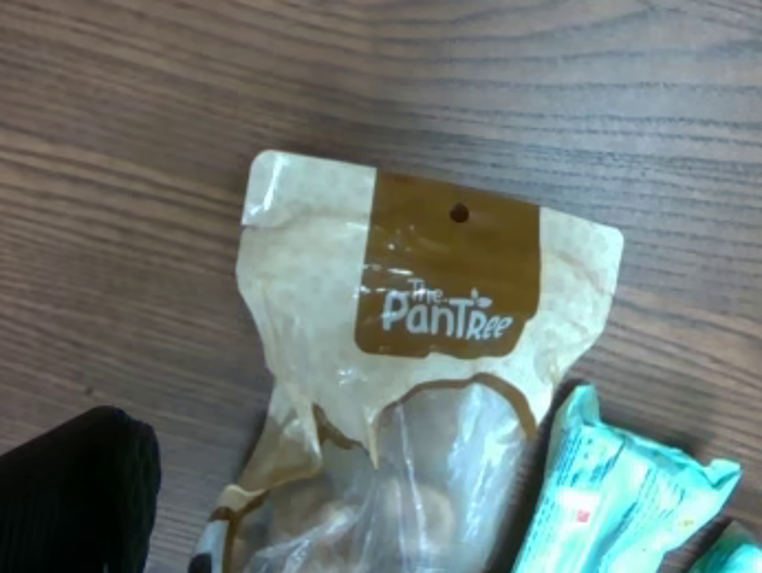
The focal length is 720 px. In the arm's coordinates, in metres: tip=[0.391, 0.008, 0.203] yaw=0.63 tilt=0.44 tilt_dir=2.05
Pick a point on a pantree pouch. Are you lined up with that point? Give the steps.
Pantree pouch: at (430, 329)
Where the gripper would land: (450, 285)
Gap right in the image ≈ -0.007 m
Gap up in the image ≈ -0.015 m
Image right, in the arm's axes = (cos(yaw), sin(yaw)) = (cos(0.63), sin(0.63)) = (0.808, 0.589)
Image up, in the arm's axes = (-sin(yaw), cos(yaw)) = (-0.589, 0.808)
Move = gap right × image right + gap up × image up = -0.007 × (0.808, 0.589) + (-0.015) × (-0.589, 0.808) = (0.003, -0.016) m
New position = tip + move = (0.391, 0.008) + (0.003, -0.016) = (0.394, -0.008) m
Distance to move = √(0.003² + (-0.016)²) = 0.016 m
Lined up (within 0.02 m)? 0.016 < 0.02, so yes
